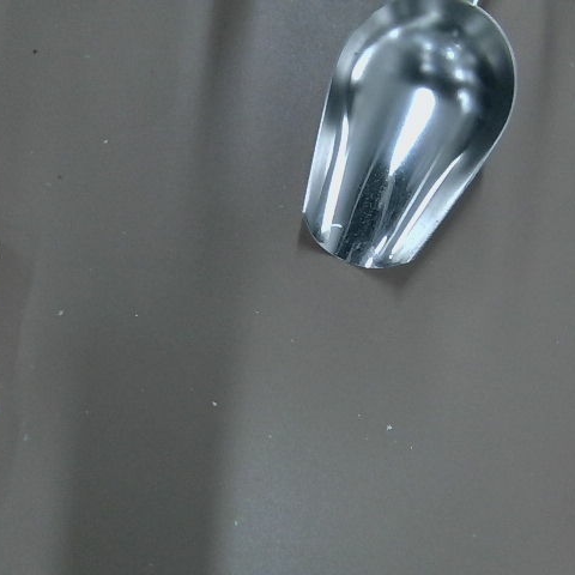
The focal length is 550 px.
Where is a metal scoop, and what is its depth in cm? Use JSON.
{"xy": [412, 133], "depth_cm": 30.6}
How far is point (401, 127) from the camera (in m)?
0.306
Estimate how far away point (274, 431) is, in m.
0.323
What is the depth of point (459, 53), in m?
0.299
